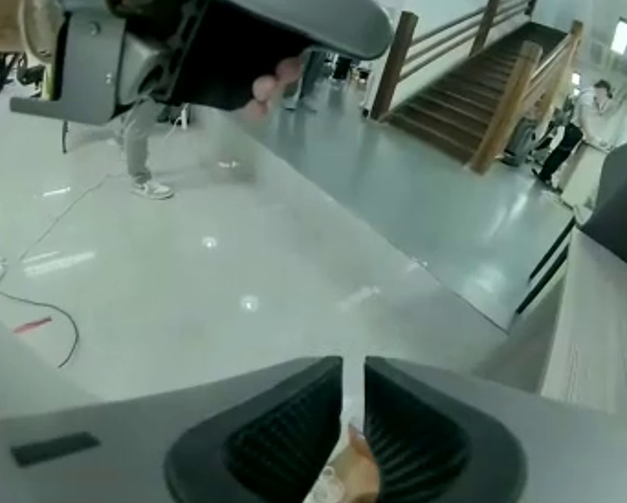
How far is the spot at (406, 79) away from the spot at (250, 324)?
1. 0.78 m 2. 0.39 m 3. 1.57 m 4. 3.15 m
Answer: 4. 3.15 m
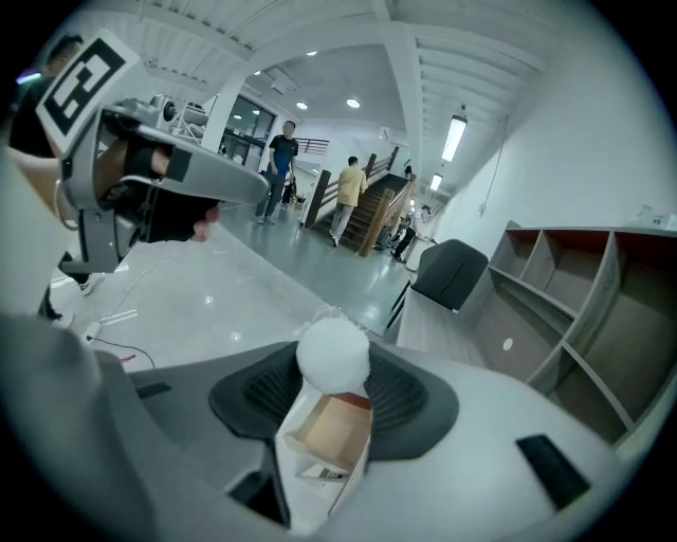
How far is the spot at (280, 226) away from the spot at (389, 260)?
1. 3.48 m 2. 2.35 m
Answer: 2. 2.35 m
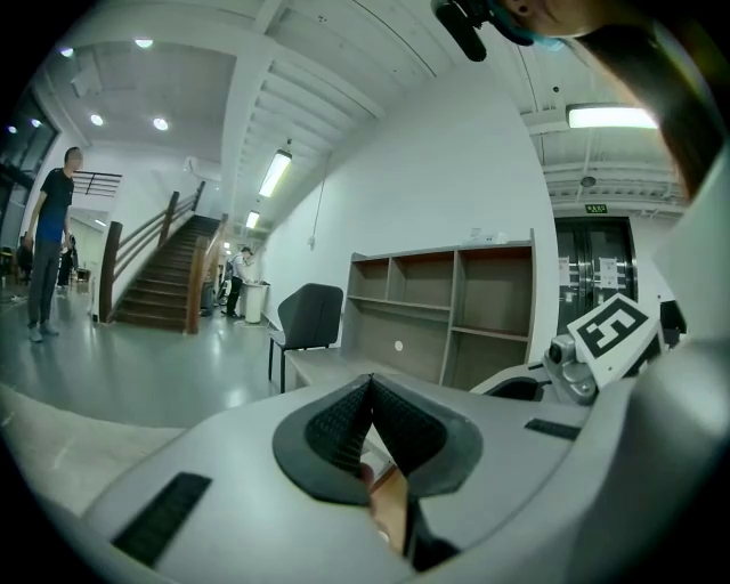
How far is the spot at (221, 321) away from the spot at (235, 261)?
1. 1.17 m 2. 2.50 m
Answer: 1. 1.17 m
